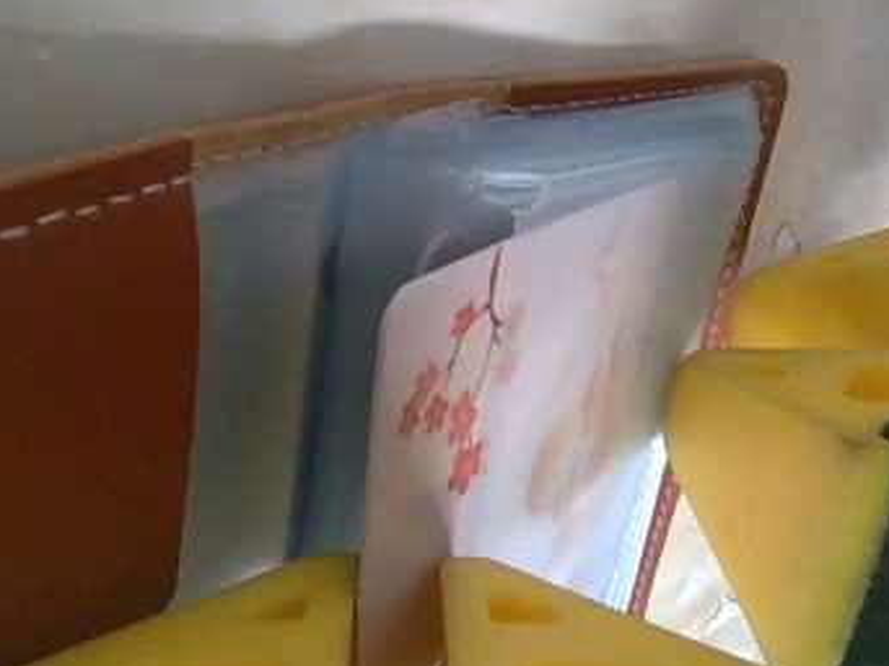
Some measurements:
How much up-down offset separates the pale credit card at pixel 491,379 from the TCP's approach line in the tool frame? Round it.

up by 2 centimetres

